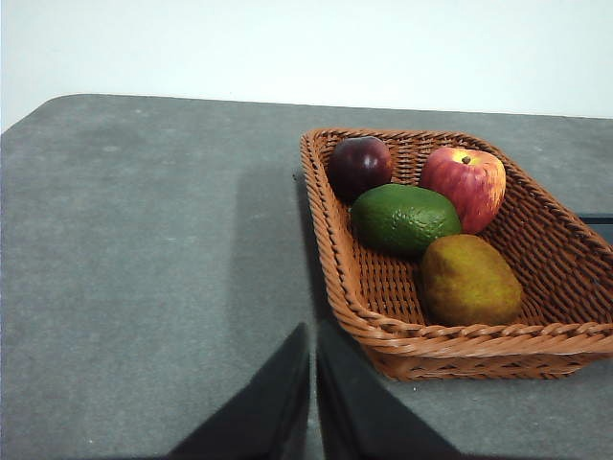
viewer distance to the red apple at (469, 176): 34.8 cm.
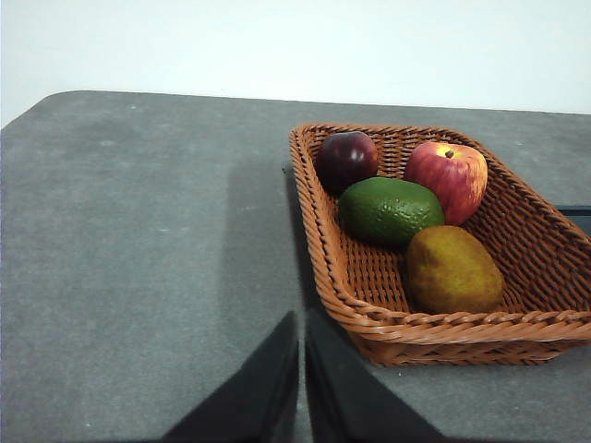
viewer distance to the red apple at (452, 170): 34.8 cm.
